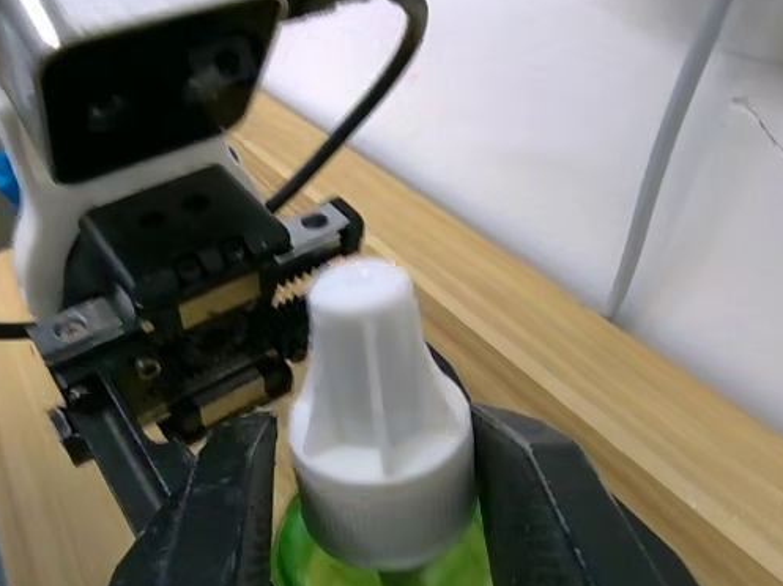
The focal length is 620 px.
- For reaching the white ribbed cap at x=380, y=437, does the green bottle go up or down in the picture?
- up
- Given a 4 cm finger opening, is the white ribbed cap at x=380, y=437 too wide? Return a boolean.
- false
